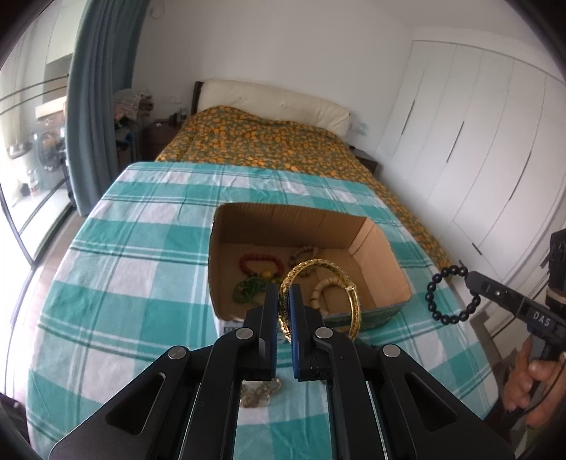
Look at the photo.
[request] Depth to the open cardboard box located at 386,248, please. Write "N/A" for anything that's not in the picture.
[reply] Somewhere near 1.2 feet.
